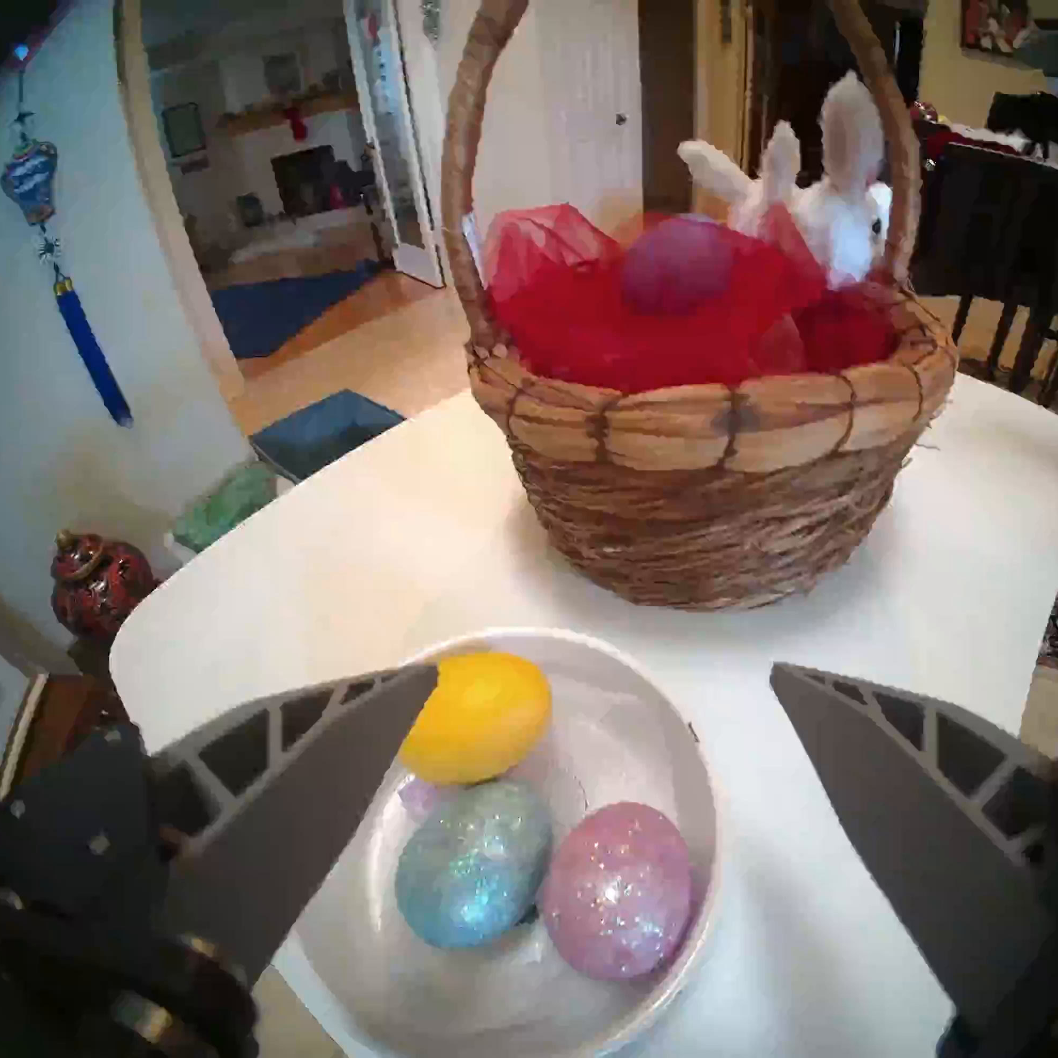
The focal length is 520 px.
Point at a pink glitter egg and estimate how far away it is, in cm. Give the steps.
Pixel: (613, 890)
Opposite edges: (586, 975), (657, 809)
Size in the image = √((657 − 586)² + (975 − 809)²) = 181 px
Physical size ≈ 4.7 cm
Depth = focal length × physical size ÷ size in the image = 520 × 4.7 ÷ 181 = 13.5 cm
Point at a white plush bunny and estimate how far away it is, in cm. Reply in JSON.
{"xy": [832, 213], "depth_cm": 25.1}
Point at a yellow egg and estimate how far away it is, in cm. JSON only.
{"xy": [477, 716], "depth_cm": 15.2}
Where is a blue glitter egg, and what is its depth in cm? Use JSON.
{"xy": [472, 865], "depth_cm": 13.4}
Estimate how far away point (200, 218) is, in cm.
403.0
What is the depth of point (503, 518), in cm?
32.6
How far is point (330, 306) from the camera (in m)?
3.19
